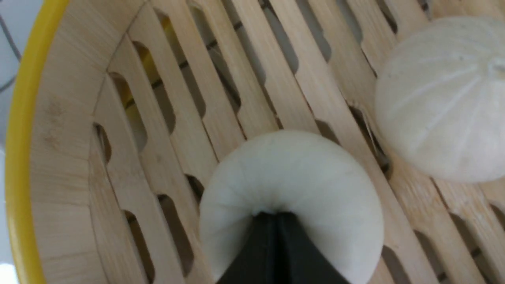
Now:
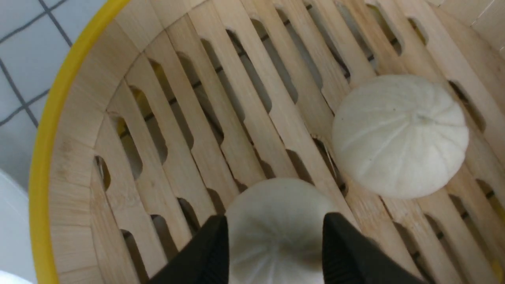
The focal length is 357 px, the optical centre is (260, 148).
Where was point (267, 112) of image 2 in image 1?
[293, 73]
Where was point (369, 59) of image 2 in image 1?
[423, 8]
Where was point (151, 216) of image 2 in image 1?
[158, 196]
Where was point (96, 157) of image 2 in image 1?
[95, 125]
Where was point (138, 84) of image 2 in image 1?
[142, 40]
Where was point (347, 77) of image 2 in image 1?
[393, 28]
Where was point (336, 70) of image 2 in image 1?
[379, 17]
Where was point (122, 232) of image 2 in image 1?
[125, 213]
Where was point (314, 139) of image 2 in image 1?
[350, 106]
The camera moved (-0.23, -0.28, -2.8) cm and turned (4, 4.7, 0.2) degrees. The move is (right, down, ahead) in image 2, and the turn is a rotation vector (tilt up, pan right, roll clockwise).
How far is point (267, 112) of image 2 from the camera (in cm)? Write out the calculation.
Same point in image 1: (293, 73)
Lens distortion: small
With the camera's turn undone = (293, 73) rotated by (-4, -4.7, -0.2) degrees = (263, 99)
Parallax in y = 99 − 112 = -13 px
Pixels from centre = 99 − 148 = -49 px
Depth = (focal length × move down − pixels from centre × move ahead) / parallax = (357 × (-0.28) − (-49) × (-2.8)) / (-13) = (-99.96 − 137.2) / (-13) = -237.16 / (-13) = 18.2 cm
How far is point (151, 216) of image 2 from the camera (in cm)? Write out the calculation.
Same point in image 1: (158, 196)
Lens distortion: small
With the camera's turn undone = (158, 196) rotated by (-4, -4.7, -0.2) degrees = (124, 224)
Parallax in x = 124 − 151 = -27 px
Pixels from centre = 124 − 260 = -136 px
Depth = (focal length × move right − pixels from centre × move ahead) / parallax = (357 × (-0.23) − (-136) × (-2.8)) / (-27) = (-82.11 − 380.8) / (-27) = -462.91 / (-27) = 17.1 cm
